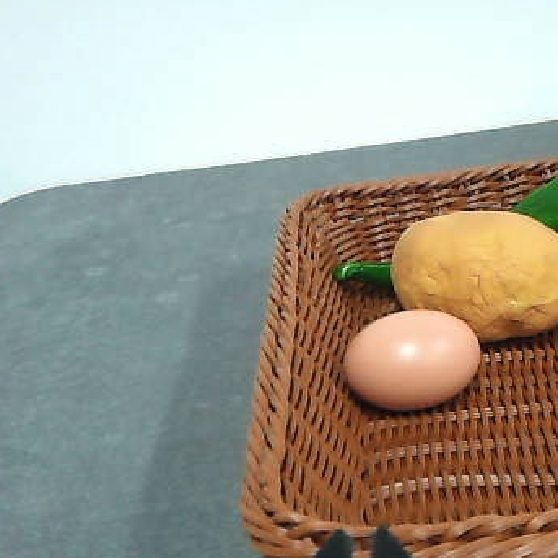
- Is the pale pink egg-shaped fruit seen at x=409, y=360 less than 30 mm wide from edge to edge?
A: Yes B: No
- B
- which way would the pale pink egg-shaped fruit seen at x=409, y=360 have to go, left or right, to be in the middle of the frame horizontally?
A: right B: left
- B
